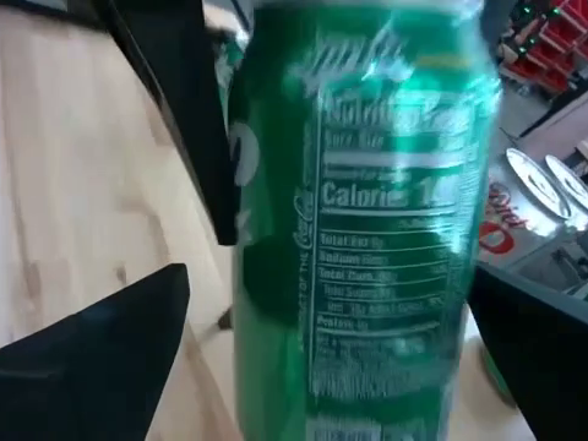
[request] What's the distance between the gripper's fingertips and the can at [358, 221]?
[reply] around 3.7cm
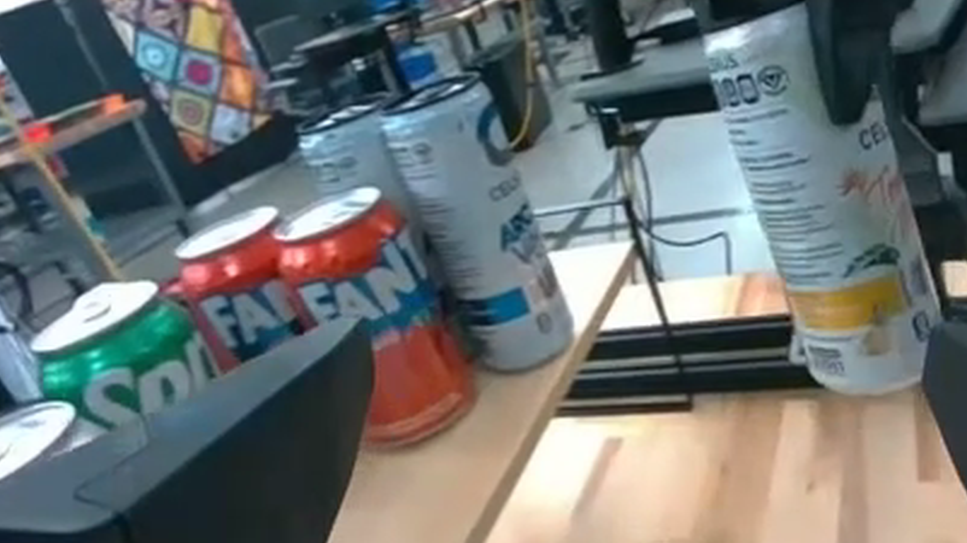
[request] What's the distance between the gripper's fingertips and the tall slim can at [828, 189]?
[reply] around 19.5cm
